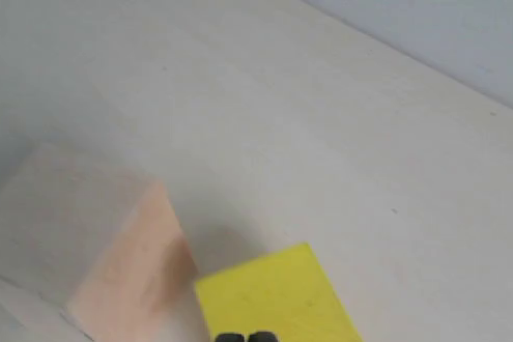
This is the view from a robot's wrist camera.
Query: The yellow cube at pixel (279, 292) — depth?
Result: 0.234 m.
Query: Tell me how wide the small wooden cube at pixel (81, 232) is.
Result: 0.078 m.
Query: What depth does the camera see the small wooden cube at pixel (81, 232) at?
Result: 0.251 m.
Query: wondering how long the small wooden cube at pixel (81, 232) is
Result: 0.112 m.
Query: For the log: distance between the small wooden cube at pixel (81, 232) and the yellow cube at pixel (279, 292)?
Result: 0.101 m.
